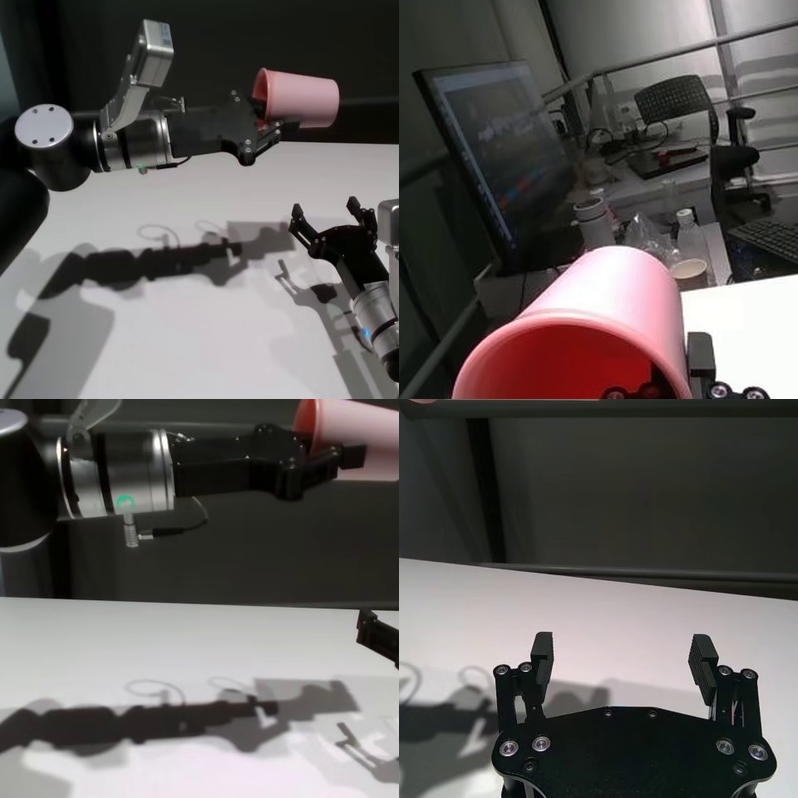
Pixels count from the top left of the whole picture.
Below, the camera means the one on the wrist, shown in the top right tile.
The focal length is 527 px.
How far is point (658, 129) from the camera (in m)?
2.286
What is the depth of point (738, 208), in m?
3.127
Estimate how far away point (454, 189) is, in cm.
121.3
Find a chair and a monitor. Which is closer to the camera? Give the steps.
Chair: pixel (676, 96), depth: about 294.8 cm
Monitor: pixel (490, 154), depth: about 98.9 cm
Compare the depths: 98.9 < 294.8
Closer to the camera: monitor
